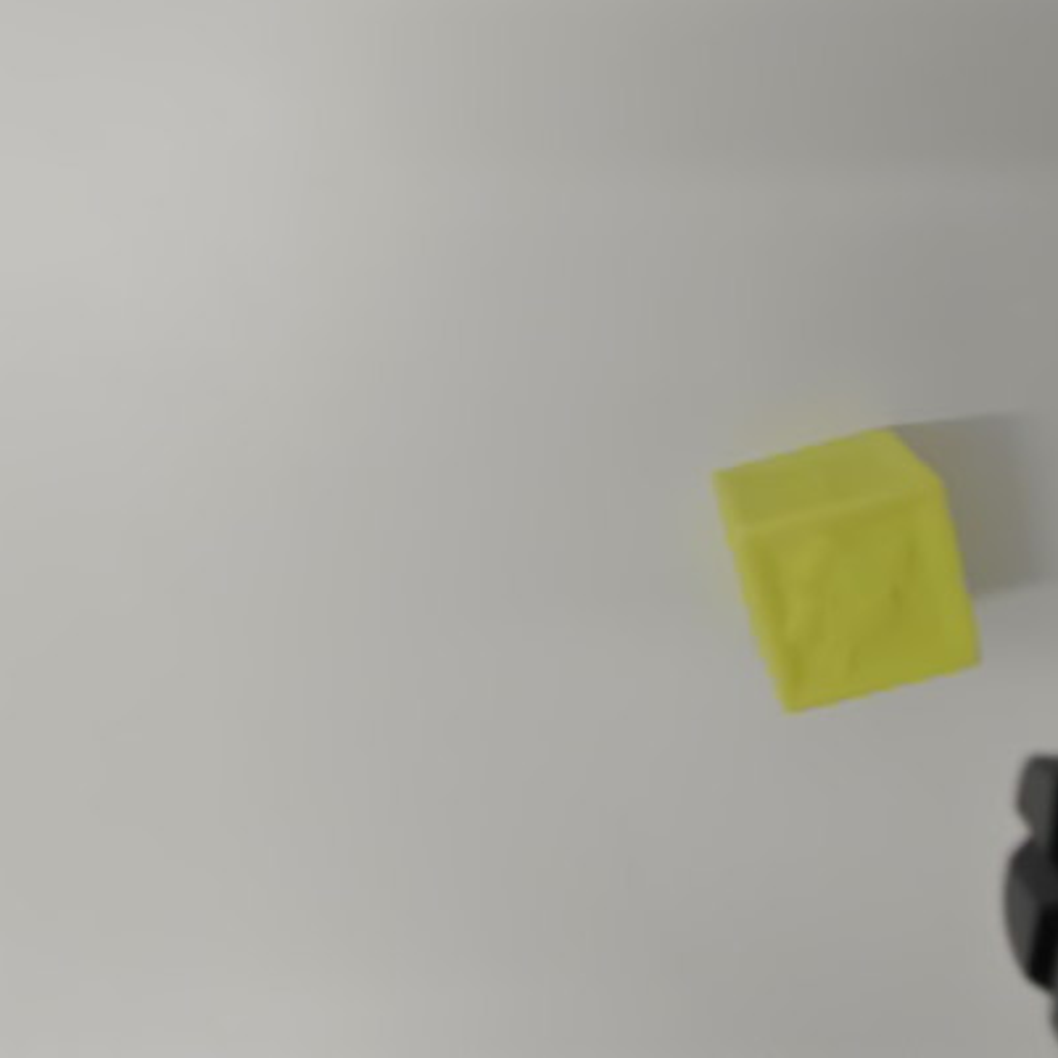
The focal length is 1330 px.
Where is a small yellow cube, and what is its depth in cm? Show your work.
Location: (840, 531)
Edge pixels: (819, 447), (880, 687)
Apparent size = √((880 − 819)² + (687 − 447)²) = 248 px
Physical size ≈ 6.9 cm
Depth = focal length × physical size / apparent size = 1330 × 6.9 / 248 = 37.0 cm
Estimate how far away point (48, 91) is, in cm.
37.6
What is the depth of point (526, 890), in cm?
43.7
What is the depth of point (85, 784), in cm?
43.2
